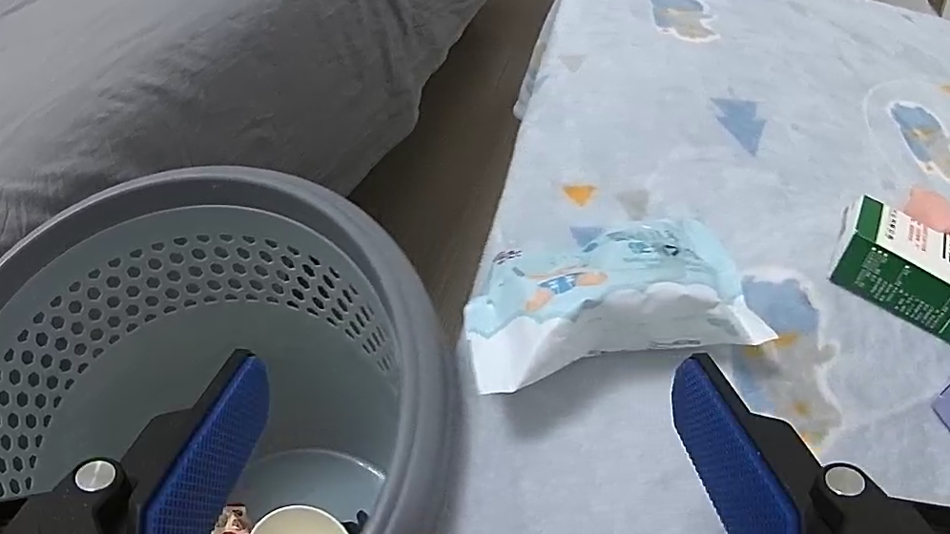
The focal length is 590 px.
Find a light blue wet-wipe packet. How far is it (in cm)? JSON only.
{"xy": [649, 284], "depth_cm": 18.7}
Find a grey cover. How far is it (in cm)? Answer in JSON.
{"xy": [257, 9], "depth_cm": 48.6}
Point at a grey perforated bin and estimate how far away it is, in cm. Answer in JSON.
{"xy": [108, 318], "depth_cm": 29.6}
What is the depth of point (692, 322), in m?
0.192
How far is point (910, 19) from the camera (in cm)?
44.2
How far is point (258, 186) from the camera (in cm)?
26.8
